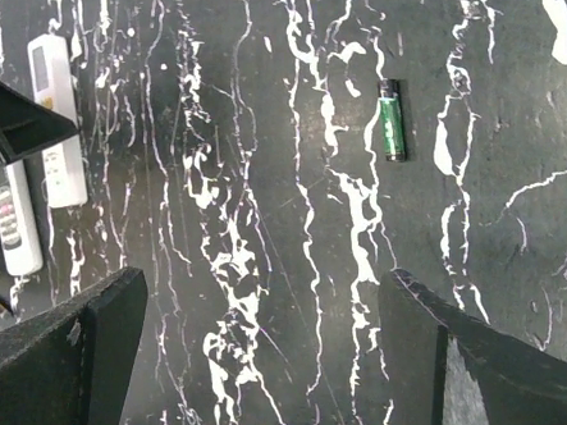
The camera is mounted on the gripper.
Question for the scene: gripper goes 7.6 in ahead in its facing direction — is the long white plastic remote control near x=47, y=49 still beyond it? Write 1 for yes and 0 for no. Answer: 1
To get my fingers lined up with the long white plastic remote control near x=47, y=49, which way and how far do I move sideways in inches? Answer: 7.7 left
